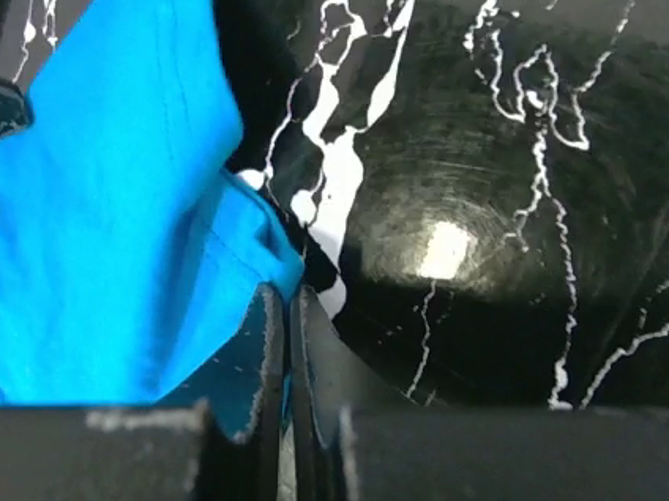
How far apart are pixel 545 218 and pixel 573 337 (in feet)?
0.077

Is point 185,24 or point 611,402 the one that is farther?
point 185,24

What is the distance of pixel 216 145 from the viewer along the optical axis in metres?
0.157

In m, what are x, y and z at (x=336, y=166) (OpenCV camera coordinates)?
(0.000, -0.020, 0.146)

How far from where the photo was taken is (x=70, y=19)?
19.7cm

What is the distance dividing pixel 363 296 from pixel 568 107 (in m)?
0.060

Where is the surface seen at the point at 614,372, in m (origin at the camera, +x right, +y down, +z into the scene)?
(0.052, 0.022, 0.118)

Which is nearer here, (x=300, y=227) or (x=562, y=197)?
(x=562, y=197)

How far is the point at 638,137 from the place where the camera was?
0.113m

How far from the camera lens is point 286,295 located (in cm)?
14.8

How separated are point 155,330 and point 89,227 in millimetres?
42

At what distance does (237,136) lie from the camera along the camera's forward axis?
0.511ft

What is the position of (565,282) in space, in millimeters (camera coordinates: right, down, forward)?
(44, 6, 121)

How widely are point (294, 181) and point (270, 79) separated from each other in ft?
0.089

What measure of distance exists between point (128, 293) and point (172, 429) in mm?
154

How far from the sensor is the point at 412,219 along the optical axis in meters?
0.137

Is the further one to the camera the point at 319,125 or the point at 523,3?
the point at 319,125

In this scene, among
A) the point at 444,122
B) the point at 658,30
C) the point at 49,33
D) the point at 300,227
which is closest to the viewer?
the point at 658,30

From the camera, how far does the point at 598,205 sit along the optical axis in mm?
117

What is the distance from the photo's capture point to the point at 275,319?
11.9cm

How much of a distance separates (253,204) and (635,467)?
0.130 metres

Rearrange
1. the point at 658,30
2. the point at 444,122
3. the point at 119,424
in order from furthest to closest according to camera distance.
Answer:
the point at 444,122 → the point at 658,30 → the point at 119,424

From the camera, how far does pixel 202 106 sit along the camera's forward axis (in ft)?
0.519
